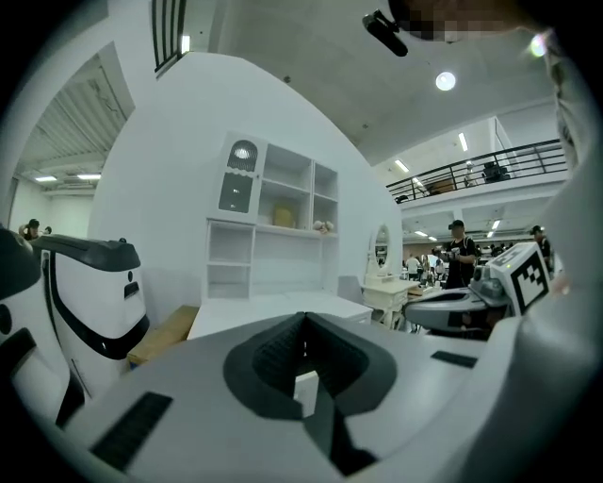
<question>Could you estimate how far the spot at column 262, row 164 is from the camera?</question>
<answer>About 87.9 cm from the camera.</answer>
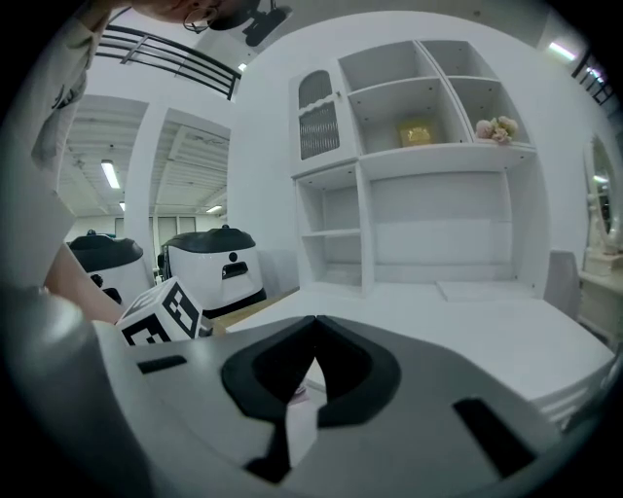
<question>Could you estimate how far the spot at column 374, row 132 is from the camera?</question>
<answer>About 59.8 cm from the camera.</answer>
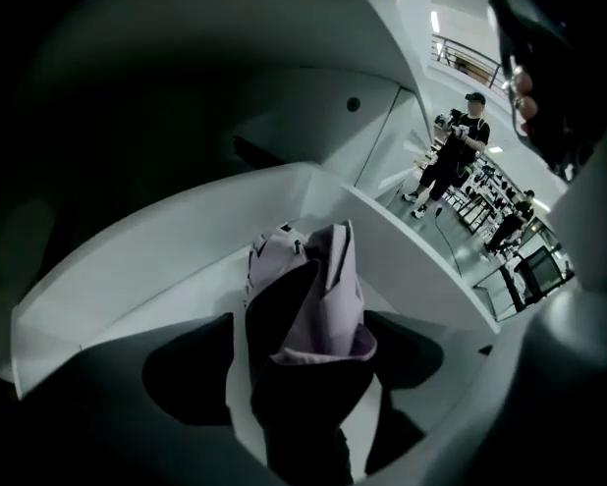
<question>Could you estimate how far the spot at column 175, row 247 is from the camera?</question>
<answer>About 9.4 cm from the camera.</answer>
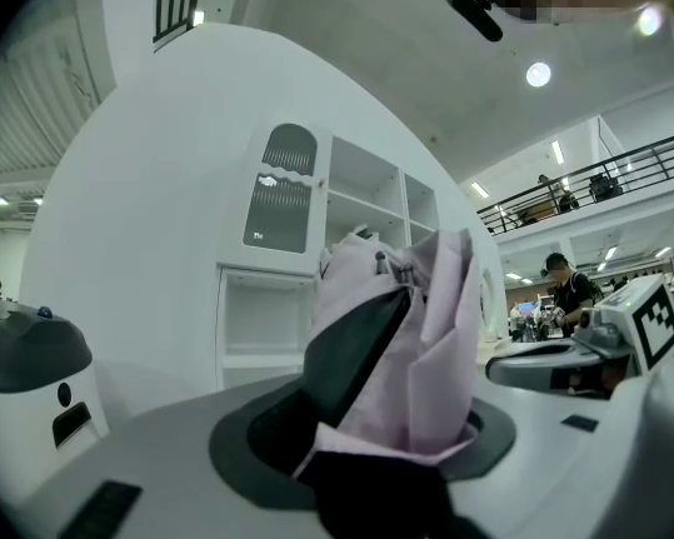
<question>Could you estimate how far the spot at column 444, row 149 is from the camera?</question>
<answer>About 384.1 cm from the camera.</answer>
